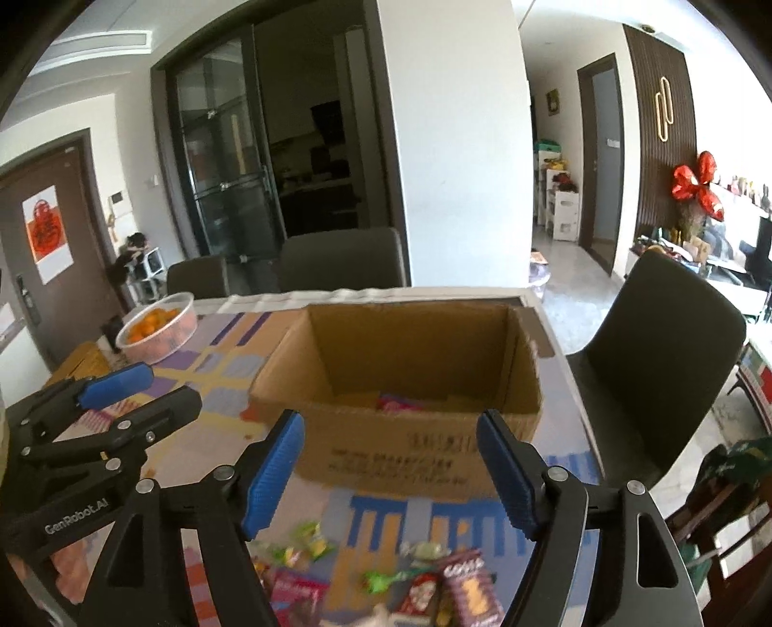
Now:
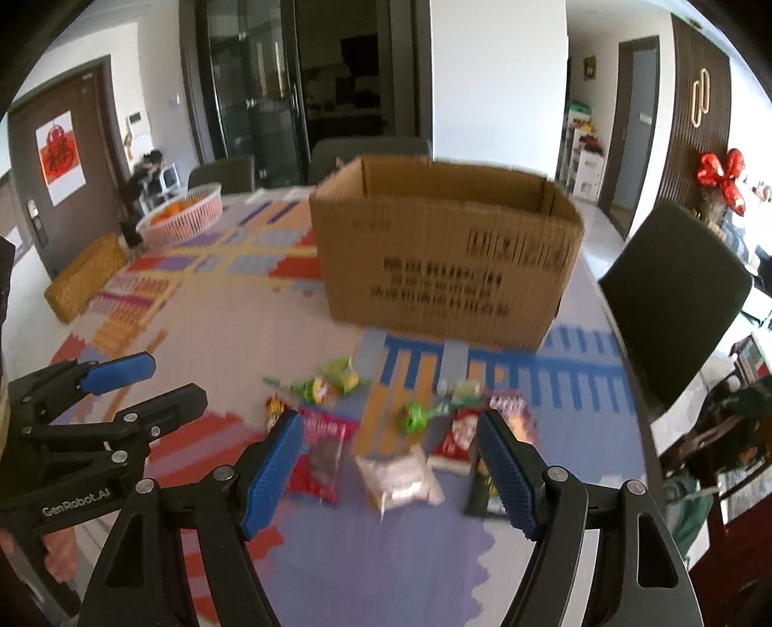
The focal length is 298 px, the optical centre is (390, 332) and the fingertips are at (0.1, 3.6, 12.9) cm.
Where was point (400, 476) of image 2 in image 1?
out of view
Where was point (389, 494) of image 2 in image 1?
out of view
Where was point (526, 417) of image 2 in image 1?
[483, 577]
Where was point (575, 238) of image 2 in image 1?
[529, 425]
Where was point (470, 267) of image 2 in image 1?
[417, 457]
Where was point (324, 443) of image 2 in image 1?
[300, 603]
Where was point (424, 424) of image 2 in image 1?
[385, 589]
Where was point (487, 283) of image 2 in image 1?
[437, 466]
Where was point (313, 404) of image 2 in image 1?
[287, 568]
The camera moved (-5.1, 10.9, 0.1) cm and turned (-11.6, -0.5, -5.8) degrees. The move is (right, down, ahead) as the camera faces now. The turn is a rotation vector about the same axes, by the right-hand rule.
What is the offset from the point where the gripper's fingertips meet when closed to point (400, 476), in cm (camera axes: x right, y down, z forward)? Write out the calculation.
Match in image 1: out of view, so can't triangulate
Depth by eye ≈ 18.3 cm
Right of the camera ≈ 0.7 cm
Down from the camera ≈ 9.6 cm
Offset = (right, down, depth) - fingertips = (0.7, 9.6, 18.3) - (0.1, 3.6, 12.9) = (0.6, 6.0, 5.4) cm
Is that point where the fingertips would close? no
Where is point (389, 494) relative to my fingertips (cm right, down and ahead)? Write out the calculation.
Match in image 1: out of view, so can't triangulate
Depth by eye ≈ 17.2 cm
Right of the camera ≈ -0.1 cm
Down from the camera ≈ 10.5 cm
Offset = (right, down, depth) - fingertips = (-0.1, 10.5, 17.2) - (0.1, 3.6, 12.9) = (-0.2, 6.9, 4.3) cm
Is that point where the fingertips would close? no
